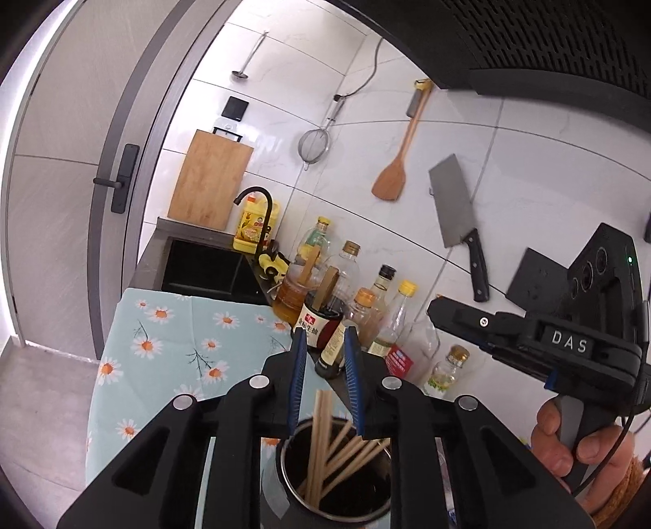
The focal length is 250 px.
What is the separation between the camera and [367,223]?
0.64 metres

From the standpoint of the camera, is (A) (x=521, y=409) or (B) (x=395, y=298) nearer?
(A) (x=521, y=409)

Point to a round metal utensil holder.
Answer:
[285,484]

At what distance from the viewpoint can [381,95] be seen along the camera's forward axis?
667 millimetres

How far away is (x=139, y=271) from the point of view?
1.750 feet

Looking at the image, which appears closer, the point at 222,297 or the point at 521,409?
the point at 521,409

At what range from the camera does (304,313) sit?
0.55 meters

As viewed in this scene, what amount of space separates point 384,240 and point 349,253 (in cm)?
10.5

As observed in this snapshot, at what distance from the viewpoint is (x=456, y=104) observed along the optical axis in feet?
1.43

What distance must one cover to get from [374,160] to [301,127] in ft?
1.58

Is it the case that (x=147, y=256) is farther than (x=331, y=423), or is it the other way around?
(x=147, y=256)

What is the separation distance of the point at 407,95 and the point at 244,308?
0.75 meters

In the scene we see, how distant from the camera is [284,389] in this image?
0.08 metres

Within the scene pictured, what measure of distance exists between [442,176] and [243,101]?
80.4 cm

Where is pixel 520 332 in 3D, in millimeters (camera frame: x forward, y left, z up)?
(97, -98, -31)

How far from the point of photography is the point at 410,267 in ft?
1.66

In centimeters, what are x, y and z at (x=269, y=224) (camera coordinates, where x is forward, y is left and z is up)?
(100.7, 23.9, 19.7)

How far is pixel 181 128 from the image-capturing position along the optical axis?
724 millimetres

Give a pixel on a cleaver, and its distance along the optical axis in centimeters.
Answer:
[460, 220], 40.8 centimeters

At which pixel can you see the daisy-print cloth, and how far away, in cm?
(163,338), 38.3 cm
